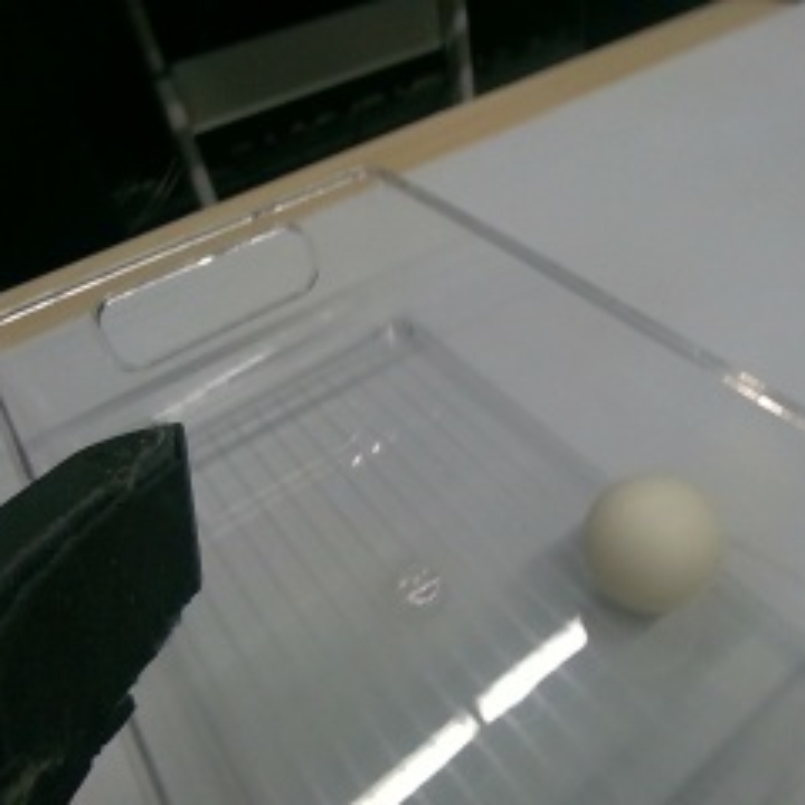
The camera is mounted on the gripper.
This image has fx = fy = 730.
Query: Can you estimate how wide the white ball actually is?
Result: 3.9 cm.
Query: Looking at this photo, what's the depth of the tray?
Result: 32.0 cm.
